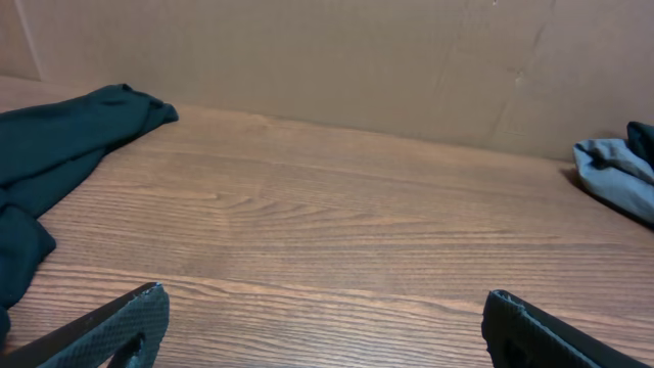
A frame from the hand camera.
fingertips to the black garment near (57,136), forward component along the approach axis only in m?
0.294
how much to nudge the hand left or right for the black garment near (57,136)
I need it in m. Positive means right.
-0.313
